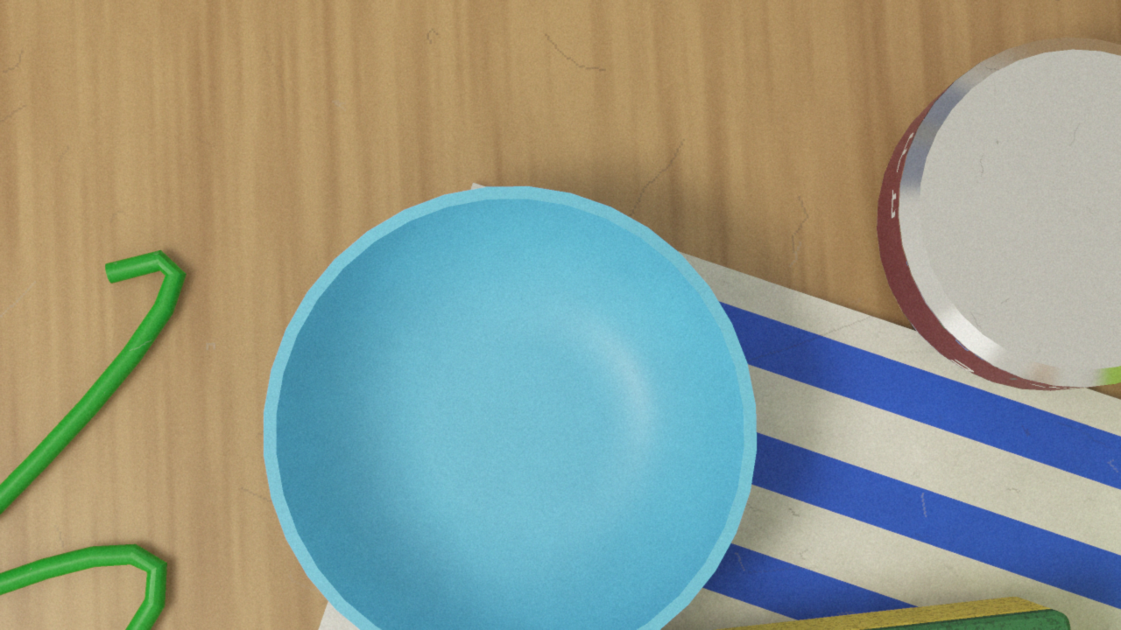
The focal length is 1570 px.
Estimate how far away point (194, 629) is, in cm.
40.3
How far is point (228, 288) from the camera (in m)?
0.410
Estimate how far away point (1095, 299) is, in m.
0.372
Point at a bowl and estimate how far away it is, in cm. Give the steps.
Pixel: (510, 421)
Edge pixels: (264, 408), (755, 408)
Span in the image = 755 - 264 = 491 px
True span ~ 11.5 cm
Distance = focal length * true span / span in the image = 1570 * 11.5 / 491 = 36.8 cm
